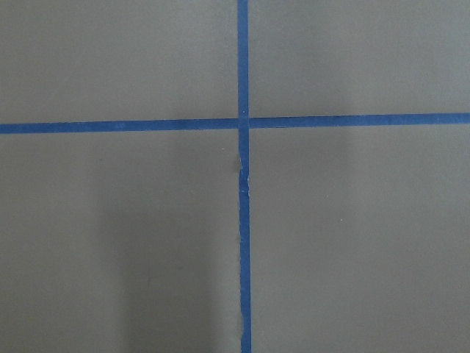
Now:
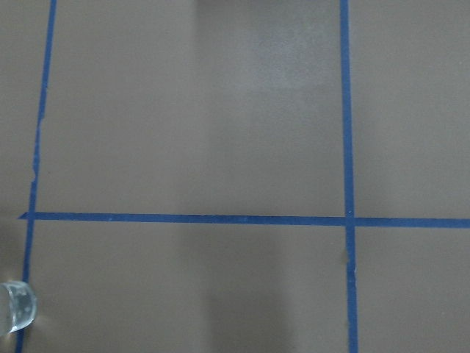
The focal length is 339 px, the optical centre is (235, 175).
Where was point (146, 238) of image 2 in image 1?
[3, 154]
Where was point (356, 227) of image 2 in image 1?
[250, 128]
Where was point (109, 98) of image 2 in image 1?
out of view
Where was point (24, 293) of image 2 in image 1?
out of view
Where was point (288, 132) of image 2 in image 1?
[172, 18]
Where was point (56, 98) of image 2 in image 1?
out of view
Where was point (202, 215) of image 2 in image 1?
[70, 123]
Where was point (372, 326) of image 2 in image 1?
[268, 240]
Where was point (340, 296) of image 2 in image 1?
[233, 208]
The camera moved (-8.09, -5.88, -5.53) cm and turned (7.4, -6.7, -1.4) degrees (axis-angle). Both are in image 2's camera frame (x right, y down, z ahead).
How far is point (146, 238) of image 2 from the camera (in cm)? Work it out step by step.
Match in image 1: (3, 154)
Lens distortion: small
Corrected for the turn = (3, 154) rotated by (-7.4, 6.7, 1.4) degrees = (57, 193)
Parallax in x = 57 - 146 = -89 px
Pixels from centre = 57 - 235 = -178 px
Depth = (focal length × move right - pixels from centre × move ahead) / parallax = (339 × (-8.09) - (-178) × (-5.53)) / (-89) = (-2742.51 - 984.34) / (-89) = -3726.85 / (-89) = 41.9 cm
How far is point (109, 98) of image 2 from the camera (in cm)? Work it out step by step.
Match in image 1: out of view, so can't triangulate
Estimated depth ≈ 45.0 cm
